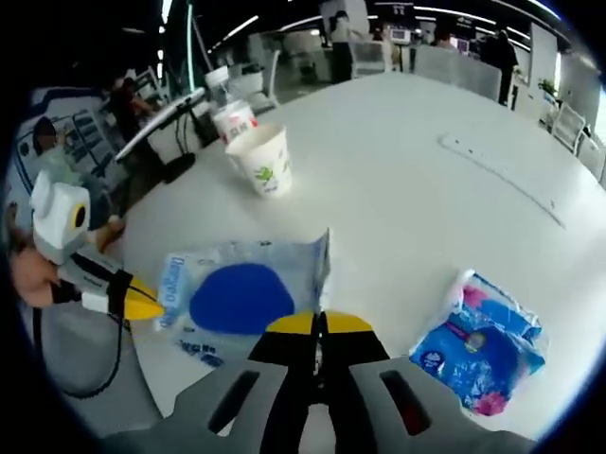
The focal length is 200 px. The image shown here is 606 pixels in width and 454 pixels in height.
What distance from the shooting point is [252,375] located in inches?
1.98

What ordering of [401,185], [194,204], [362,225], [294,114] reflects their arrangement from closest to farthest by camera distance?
[362,225]
[401,185]
[194,204]
[294,114]

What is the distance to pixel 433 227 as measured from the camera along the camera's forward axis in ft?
0.618

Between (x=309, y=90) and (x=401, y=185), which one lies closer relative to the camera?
(x=401, y=185)

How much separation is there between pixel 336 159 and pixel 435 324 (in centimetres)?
25.2

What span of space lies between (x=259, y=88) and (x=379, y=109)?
5.198 feet

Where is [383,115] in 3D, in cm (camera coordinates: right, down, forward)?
(15.5, -22.8, 37.1)

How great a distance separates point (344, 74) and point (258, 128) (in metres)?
3.331

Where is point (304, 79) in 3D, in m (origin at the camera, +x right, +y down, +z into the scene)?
(-0.161, -2.968, 3.455)

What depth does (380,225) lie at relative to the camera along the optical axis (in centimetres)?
20.4

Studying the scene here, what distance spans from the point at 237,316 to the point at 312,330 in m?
0.107

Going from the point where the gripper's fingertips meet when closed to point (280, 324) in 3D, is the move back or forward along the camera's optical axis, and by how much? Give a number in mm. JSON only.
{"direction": "back", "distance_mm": 42}

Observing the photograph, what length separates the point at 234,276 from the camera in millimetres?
184

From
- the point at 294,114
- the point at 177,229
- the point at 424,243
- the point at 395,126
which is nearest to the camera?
the point at 424,243

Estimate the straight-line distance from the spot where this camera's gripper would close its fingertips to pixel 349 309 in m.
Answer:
0.041

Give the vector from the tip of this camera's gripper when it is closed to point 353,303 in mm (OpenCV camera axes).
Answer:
(24, 15, 33)

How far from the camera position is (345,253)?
193 mm

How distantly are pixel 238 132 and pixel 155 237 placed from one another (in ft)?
0.748

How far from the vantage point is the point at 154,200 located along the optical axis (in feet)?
1.154

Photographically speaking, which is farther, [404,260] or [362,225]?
[362,225]

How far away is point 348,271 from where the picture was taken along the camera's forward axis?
18.0 cm

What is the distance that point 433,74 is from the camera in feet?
1.992

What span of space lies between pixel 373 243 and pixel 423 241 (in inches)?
2.10

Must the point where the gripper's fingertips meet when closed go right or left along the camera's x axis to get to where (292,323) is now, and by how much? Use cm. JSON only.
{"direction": "left", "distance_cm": 2.1}

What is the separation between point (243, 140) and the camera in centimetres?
23.9

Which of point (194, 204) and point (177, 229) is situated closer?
point (177, 229)

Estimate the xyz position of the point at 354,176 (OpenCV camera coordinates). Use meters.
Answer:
(0.057, -0.060, 0.260)
